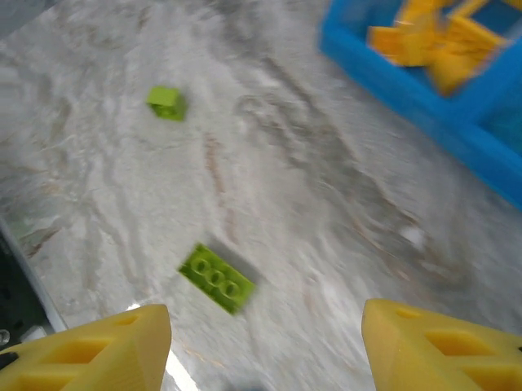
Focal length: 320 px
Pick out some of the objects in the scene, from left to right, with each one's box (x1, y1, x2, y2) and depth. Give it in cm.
1. small green block: [147, 86, 188, 121]; 32.1 cm
2. green lego brick: [179, 244, 255, 314]; 27.2 cm
3. blue plastic bin: [320, 0, 522, 209]; 29.7 cm
4. yellow plastic block: [368, 26, 404, 65]; 32.9 cm
5. yellow plastic block: [395, 0, 439, 67]; 33.1 cm
6. yellow plastic block: [427, 42, 476, 96]; 30.7 cm

